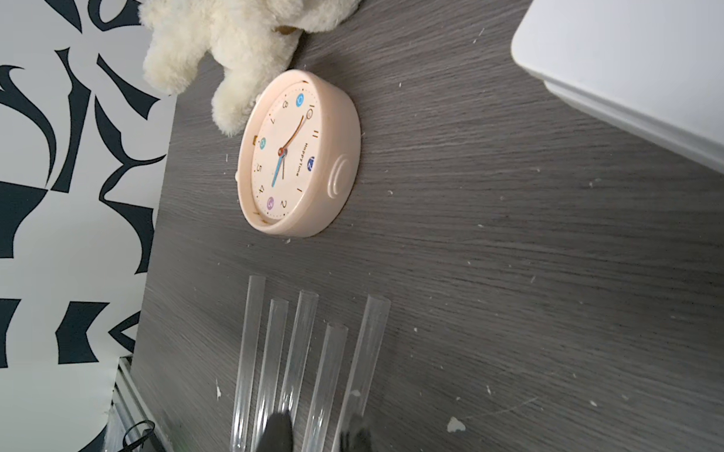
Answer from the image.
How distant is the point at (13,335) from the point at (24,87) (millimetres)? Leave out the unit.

346

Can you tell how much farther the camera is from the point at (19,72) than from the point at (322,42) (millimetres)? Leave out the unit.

193

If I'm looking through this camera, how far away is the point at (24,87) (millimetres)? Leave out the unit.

537

